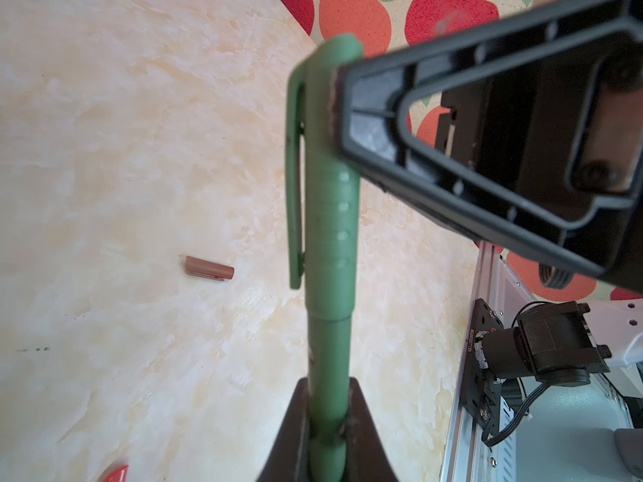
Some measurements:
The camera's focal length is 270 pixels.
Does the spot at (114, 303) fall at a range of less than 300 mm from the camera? yes
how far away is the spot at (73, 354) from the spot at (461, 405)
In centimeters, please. 42.0 cm
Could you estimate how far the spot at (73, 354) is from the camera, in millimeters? 183 mm
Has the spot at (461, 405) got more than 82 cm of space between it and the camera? no
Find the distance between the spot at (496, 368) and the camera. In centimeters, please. 39.3 cm
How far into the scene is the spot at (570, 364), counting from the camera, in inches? 12.5 in
